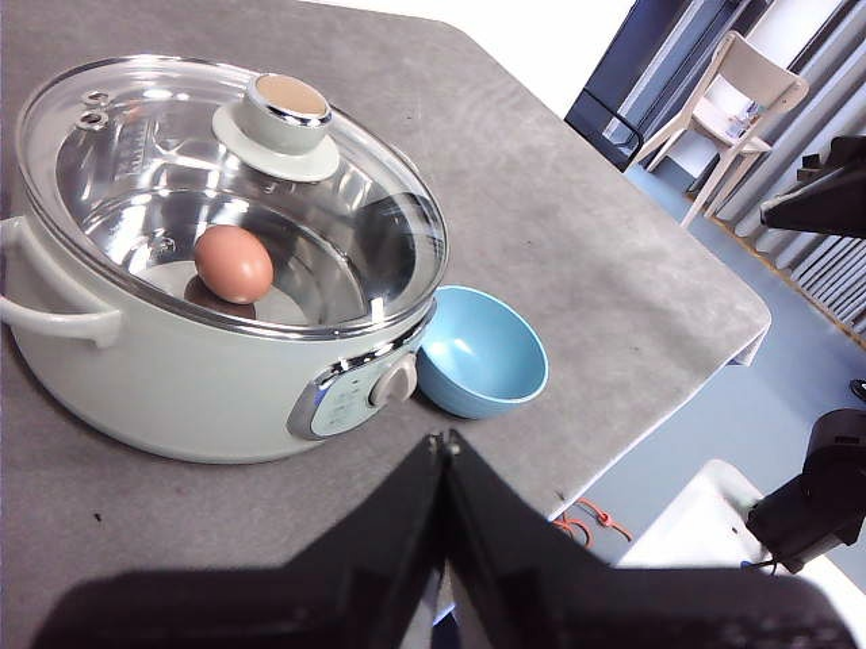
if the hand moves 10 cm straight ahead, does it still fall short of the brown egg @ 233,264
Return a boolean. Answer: true
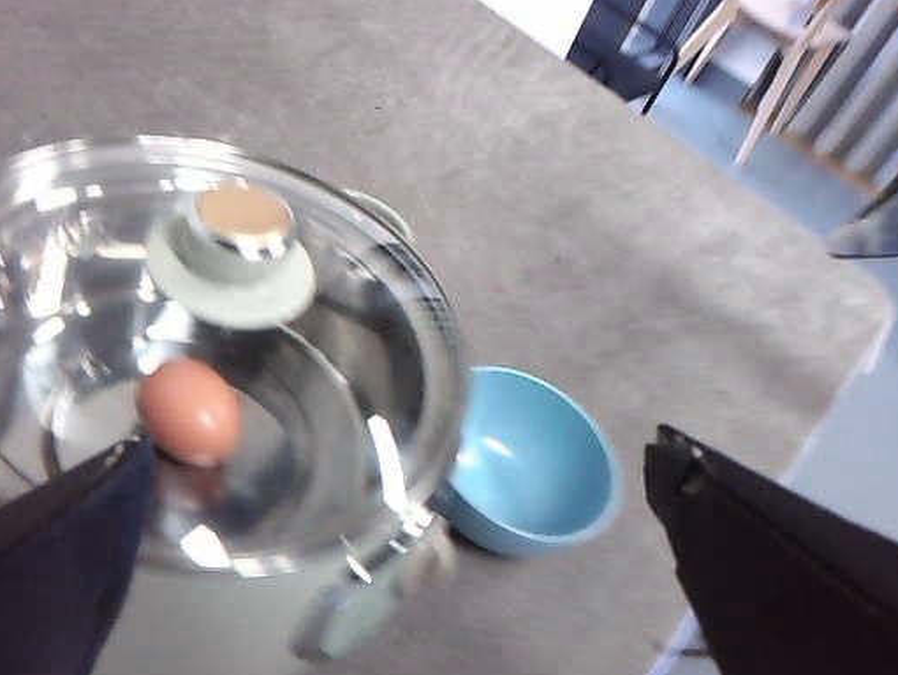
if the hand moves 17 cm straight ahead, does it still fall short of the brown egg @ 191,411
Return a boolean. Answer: true
